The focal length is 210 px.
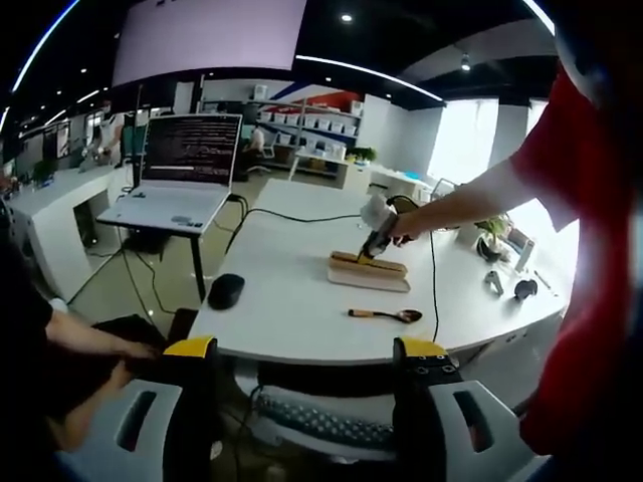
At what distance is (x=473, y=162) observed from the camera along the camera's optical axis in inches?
109.47

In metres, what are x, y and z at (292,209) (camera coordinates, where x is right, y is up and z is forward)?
(-0.094, 0.144, 0.916)

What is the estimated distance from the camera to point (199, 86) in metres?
0.471

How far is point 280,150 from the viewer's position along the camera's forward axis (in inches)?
181.62

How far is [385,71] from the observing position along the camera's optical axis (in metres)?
3.186

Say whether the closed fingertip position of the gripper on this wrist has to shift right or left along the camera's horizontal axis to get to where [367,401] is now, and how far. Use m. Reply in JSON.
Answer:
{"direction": "right", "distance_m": 0.100}

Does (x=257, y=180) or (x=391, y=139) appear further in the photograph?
(x=391, y=139)

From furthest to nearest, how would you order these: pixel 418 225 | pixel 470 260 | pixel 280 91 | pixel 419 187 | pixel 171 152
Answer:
pixel 280 91 > pixel 419 187 > pixel 470 260 > pixel 171 152 > pixel 418 225

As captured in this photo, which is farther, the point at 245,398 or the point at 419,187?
the point at 419,187

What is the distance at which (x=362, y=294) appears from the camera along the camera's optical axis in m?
0.507

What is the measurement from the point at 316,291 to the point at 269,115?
490.4 centimetres

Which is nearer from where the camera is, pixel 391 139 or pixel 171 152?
pixel 171 152

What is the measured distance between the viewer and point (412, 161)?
15.590 ft

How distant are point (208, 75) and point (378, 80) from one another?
396.9 centimetres

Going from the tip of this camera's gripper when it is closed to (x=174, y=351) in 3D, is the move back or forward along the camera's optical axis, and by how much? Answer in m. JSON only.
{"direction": "back", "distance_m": 0.048}

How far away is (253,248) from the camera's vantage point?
23.39 inches

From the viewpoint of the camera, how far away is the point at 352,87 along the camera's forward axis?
412.8 centimetres

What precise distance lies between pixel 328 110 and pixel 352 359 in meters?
5.242

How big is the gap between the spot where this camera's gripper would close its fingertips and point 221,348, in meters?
0.275

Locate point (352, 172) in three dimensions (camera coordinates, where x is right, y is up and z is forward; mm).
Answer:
(555, 1038, 2994)

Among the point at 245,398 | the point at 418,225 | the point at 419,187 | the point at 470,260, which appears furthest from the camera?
the point at 419,187

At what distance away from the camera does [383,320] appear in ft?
1.432

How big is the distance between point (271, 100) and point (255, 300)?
4.915m

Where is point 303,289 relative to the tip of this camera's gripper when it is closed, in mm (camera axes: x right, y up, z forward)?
(-22, -59, 363)

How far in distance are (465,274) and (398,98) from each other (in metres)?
5.417

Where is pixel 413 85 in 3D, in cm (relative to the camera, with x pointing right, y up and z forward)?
(201.9, 319.9, 311.3)

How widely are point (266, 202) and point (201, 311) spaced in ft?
2.139
